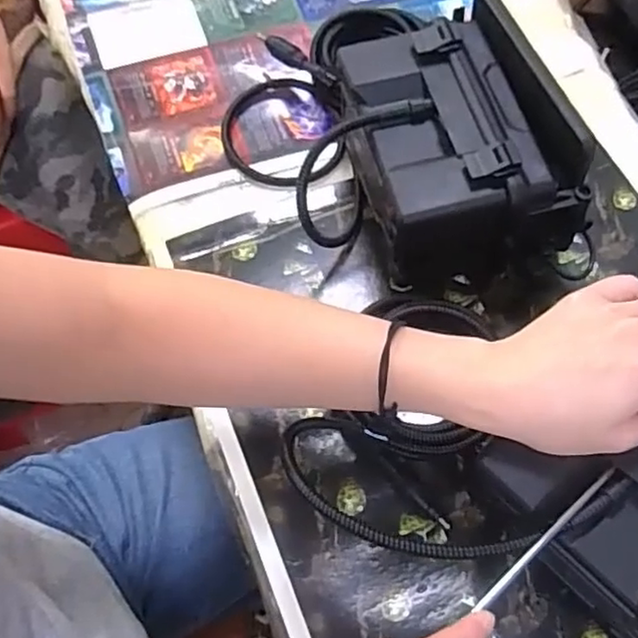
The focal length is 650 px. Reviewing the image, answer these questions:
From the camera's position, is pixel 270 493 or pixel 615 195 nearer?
pixel 270 493

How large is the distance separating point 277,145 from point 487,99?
19.4 cm

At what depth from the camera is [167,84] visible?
1.984 ft

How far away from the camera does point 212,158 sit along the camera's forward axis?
57.4cm

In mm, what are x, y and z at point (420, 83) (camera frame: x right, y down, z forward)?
(75, -162, 471)

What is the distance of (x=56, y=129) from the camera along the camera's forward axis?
2.448 feet

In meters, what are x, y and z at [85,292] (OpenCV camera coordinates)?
(-0.112, -0.011, 0.344)

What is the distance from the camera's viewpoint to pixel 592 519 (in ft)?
1.060

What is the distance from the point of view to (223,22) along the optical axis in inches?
24.82

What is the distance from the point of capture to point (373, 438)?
0.421 metres

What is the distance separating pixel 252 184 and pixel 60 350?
26.9 cm

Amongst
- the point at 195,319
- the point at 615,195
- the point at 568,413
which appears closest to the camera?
the point at 568,413

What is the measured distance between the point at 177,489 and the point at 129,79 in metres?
0.354

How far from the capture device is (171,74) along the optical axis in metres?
0.605

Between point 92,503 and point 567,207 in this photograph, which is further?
point 92,503

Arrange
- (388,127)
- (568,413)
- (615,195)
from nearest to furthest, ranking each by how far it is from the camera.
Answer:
1. (568,413)
2. (388,127)
3. (615,195)

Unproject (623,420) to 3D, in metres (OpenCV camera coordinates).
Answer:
(0.153, 0.051, 0.305)

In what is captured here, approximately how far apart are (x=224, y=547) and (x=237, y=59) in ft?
1.417

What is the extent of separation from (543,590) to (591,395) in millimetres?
157

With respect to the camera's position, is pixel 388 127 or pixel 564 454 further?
pixel 388 127

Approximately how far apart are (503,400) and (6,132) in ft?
1.978

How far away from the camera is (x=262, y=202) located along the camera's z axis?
0.554m

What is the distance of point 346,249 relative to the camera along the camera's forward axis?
1.706 ft
